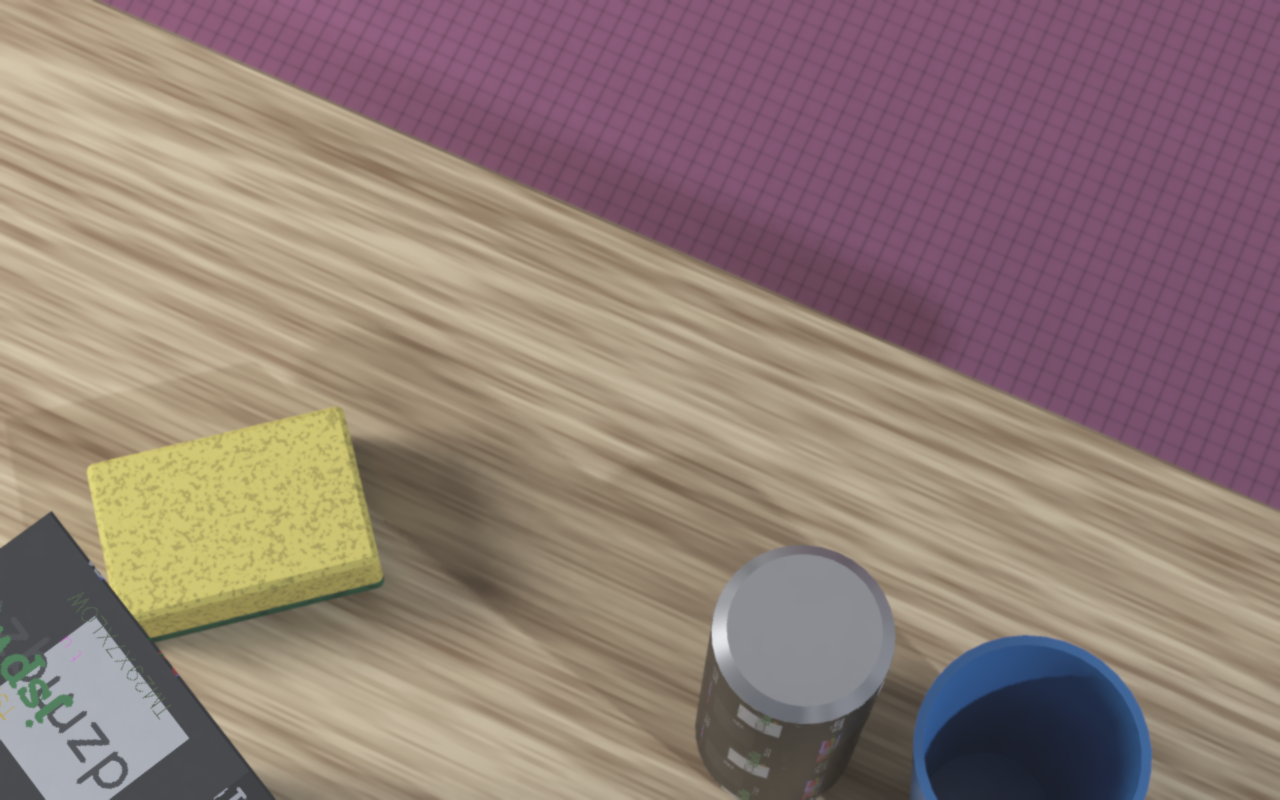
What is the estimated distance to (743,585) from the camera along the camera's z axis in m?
0.78

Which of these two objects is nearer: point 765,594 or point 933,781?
point 765,594

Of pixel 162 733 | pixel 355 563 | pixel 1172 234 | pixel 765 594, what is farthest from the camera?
pixel 1172 234

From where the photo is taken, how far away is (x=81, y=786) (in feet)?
2.00

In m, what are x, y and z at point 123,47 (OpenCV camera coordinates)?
(-0.188, -0.128, 0.983)

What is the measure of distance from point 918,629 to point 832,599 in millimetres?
143

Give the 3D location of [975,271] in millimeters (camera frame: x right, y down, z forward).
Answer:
(226, -86, 1820)

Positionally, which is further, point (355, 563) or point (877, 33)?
point (877, 33)

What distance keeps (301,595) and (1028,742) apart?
0.24m

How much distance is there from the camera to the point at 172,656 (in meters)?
0.91

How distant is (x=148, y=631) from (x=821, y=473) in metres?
0.23

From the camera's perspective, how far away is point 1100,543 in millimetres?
927

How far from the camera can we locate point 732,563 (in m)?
0.92

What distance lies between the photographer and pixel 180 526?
2.917 ft

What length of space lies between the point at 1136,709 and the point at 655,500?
20.0cm

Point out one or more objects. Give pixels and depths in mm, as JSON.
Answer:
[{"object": "sponge", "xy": [236, 525], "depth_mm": 890}]

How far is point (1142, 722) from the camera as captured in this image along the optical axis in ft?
2.62

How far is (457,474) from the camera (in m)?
0.93
